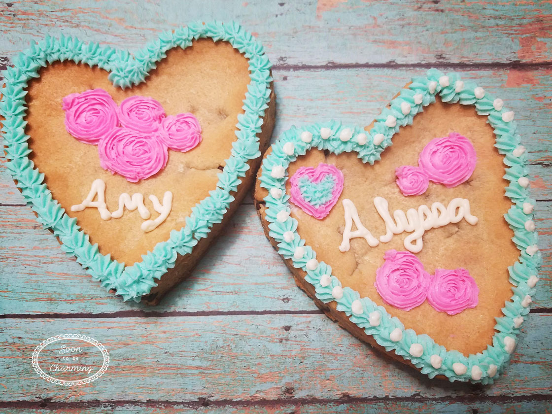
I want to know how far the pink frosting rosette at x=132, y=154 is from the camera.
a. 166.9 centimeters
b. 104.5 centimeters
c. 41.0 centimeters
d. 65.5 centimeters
c
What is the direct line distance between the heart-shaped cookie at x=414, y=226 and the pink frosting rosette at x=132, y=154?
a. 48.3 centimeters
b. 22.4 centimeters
b
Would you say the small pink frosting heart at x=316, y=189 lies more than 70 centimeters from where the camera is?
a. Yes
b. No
b
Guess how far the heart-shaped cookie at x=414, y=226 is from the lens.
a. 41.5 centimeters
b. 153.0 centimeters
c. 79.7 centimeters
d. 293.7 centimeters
a
